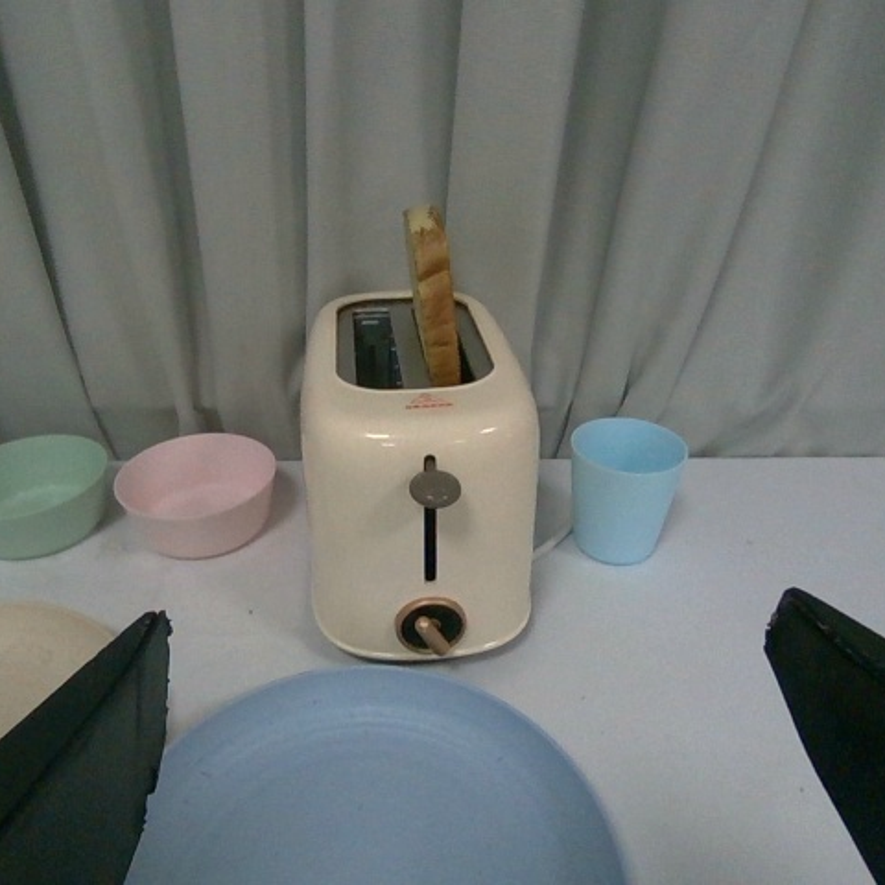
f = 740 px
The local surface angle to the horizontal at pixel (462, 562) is 89 deg.
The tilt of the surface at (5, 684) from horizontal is 5 deg.
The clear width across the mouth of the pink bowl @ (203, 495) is 10 cm.
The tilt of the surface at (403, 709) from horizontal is 44 deg.
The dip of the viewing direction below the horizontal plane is 30 deg.
